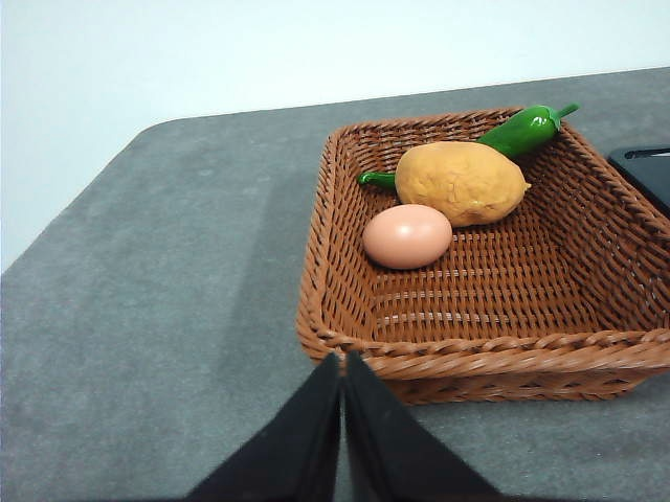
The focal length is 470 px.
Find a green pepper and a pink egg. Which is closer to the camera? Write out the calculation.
Green pepper: at (534, 126), depth ≈ 36.6 cm
Pink egg: at (408, 235), depth ≈ 30.4 cm
Depths: 30.4 < 36.6
Answer: pink egg
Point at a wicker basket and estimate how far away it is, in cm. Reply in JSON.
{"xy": [542, 303], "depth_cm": 29.1}
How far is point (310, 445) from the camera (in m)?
0.08
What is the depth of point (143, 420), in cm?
26.0
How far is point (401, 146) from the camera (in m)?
0.43
